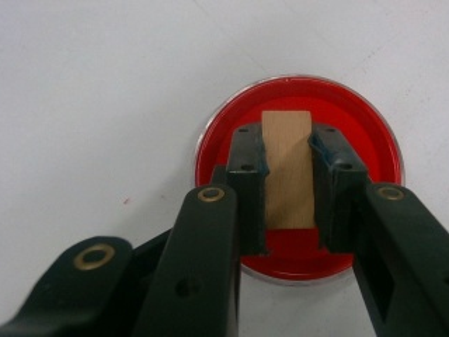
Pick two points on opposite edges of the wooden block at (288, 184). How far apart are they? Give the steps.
Actual size: about 3.7 cm
Edge pixels: (286, 112), (290, 228)
Apparent size = sqrt((290 - 286)^2 + (228 - 112)^2) = 116 px
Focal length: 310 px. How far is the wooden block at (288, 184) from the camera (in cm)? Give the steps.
Distance = focal length * actual size / apparent size = 310 * 3.7 / 116 = 9.9 cm
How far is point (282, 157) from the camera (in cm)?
9.6
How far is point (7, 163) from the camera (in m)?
0.131
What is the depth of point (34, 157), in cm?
13.1
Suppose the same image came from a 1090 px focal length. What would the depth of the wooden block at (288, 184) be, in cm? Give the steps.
Distance = focal length * actual size / apparent size = 1090 * 3.7 / 116 = 34.8 cm
